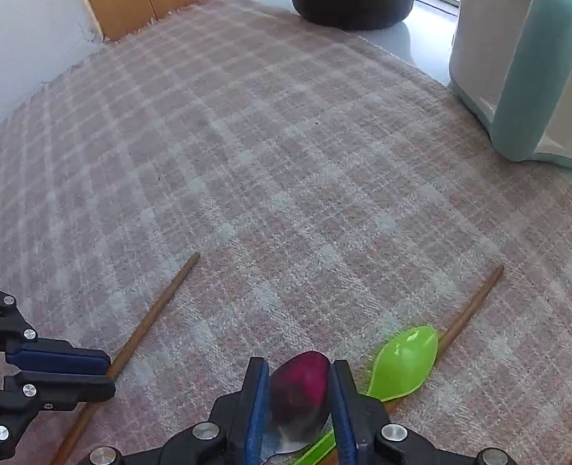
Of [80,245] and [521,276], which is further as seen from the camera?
[80,245]

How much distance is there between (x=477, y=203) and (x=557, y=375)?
0.115 metres

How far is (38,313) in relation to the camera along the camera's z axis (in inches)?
7.48

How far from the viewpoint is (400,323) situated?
157 millimetres

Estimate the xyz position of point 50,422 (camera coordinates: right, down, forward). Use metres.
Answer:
(-0.148, 0.110, 0.146)

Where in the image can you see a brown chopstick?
(159, 309)

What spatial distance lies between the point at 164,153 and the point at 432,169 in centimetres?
19.7

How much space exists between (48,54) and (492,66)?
2.008 ft

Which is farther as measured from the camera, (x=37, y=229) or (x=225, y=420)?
(x=37, y=229)

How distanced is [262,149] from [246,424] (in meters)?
0.192

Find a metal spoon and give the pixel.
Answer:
(299, 391)

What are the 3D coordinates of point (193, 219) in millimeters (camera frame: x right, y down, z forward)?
(-58, -9, 210)

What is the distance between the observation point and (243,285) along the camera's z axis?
18.0 centimetres

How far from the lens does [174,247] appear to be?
0.200 m

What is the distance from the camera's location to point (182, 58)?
34.8 centimetres

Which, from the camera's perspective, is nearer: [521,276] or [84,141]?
[521,276]

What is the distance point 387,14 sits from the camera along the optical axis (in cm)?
31.7

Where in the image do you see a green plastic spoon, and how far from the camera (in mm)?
[406,353], 138 mm

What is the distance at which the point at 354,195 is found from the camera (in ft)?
0.666

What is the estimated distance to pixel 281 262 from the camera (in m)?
0.185
